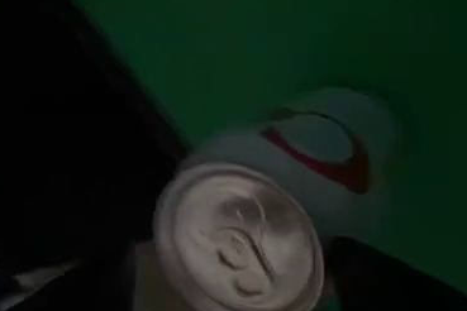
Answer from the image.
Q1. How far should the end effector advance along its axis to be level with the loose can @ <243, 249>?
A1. 0.6 cm.

